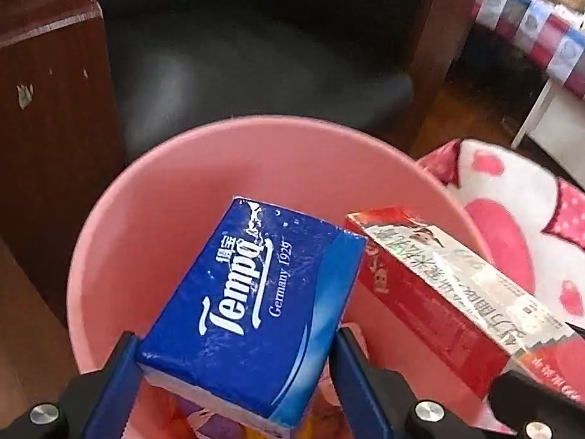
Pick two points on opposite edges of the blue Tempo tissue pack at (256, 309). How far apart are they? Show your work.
True size ≈ 5.0 cm
Opposite edges: (184, 277), (330, 343)
Size in pixels = √((330 − 184)² + (343 − 277)²) = 160 px
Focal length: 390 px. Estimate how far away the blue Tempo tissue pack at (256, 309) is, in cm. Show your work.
Distance = focal length × true size / size in pixels = 390 × 5.0 / 160 = 12.2 cm
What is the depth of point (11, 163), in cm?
36.2
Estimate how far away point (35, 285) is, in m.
0.531
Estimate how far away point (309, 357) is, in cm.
10.8
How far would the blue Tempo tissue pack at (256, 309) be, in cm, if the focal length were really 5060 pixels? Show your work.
Distance = focal length × true size / size in pixels = 5060 × 5.0 / 160 = 158.1 cm
